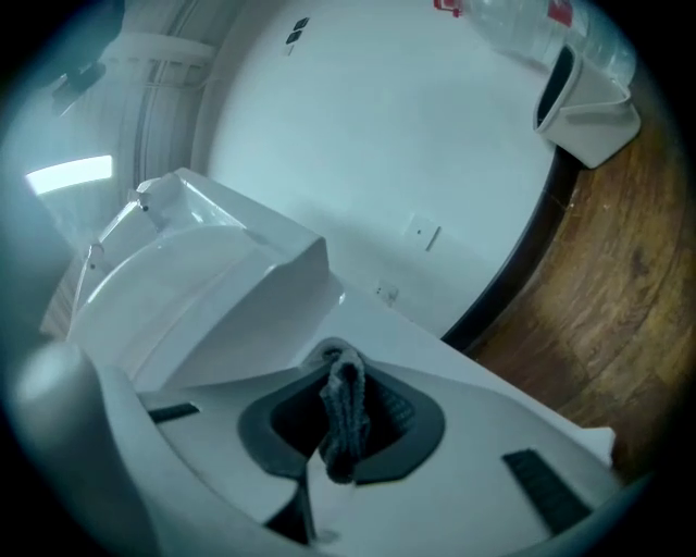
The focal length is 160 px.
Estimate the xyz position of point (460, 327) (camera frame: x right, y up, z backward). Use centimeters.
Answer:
(39.2, -18.0, -49.4)

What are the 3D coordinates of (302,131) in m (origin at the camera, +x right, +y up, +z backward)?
(-0.195, 0.619, -0.546)

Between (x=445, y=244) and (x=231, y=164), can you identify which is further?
(x=231, y=164)

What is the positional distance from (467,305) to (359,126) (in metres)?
0.711

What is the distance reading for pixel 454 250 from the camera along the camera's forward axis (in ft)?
1.472

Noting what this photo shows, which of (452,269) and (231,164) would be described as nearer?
(452,269)

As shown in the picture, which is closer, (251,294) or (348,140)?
(251,294)

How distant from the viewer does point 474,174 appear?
348 mm

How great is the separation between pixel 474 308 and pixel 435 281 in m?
0.162

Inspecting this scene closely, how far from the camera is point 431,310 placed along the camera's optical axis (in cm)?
54.3

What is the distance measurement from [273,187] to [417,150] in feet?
2.204

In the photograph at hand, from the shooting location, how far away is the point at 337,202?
58.7cm

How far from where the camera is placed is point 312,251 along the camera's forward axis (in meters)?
0.098

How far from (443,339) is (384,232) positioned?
0.452 m

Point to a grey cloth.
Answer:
(346, 413)

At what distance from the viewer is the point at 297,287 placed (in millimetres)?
97

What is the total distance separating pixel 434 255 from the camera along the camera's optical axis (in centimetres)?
48.3

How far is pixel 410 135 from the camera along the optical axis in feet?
1.280
